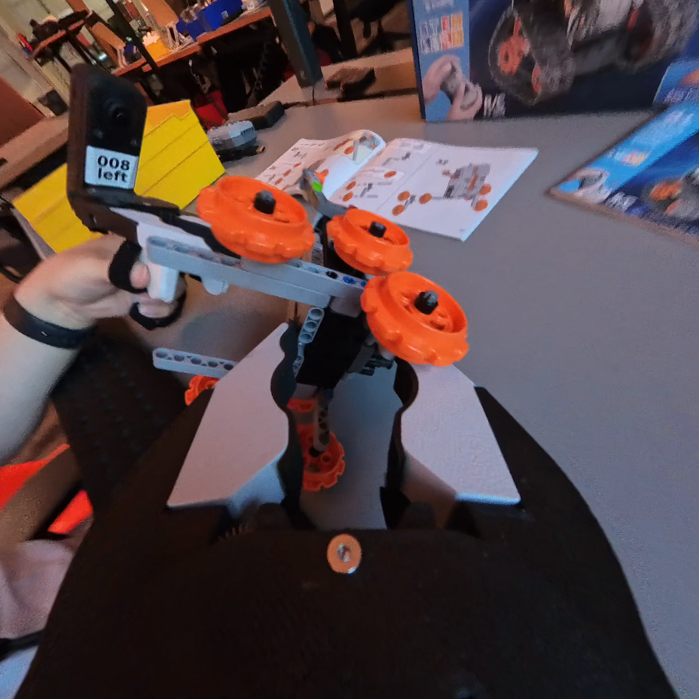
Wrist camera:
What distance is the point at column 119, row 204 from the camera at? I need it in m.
About 0.23 m.
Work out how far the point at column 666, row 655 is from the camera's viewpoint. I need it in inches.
About 4 in.
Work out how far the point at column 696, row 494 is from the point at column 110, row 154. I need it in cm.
About 42 cm.
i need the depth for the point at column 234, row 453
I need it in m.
About 0.07 m.
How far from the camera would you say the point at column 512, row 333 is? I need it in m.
About 0.19 m.
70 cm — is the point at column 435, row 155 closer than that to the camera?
Yep.
